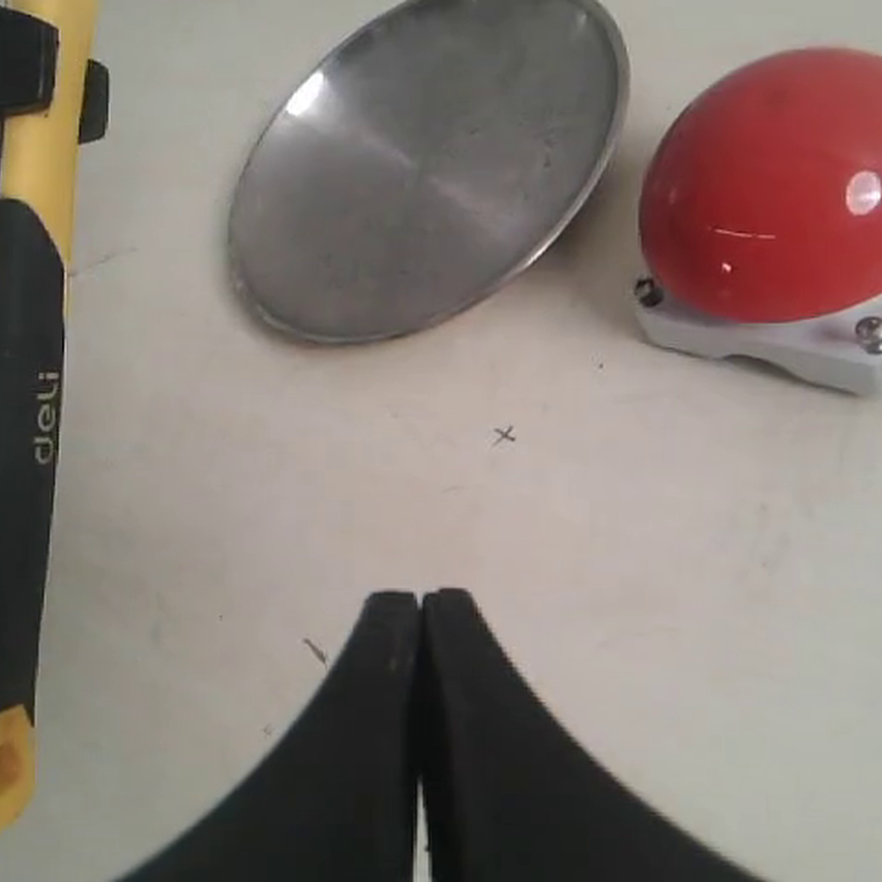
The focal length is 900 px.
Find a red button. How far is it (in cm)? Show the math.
Pixel: (809, 184)
Edge pixels: (777, 366), (855, 50)
Apparent size = √((855 - 777)² + (366 - 50)²) = 325 px
True size ≈ 9.1 cm
Depth = focal length × true size / apparent size = 900 × 9.1 / 325 = 25.2 cm
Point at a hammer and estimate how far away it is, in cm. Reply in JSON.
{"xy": [11, 443], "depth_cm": 22.1}
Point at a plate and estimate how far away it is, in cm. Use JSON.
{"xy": [432, 166], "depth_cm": 42.0}
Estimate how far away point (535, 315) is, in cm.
35.2
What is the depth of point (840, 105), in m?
0.247
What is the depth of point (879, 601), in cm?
25.0
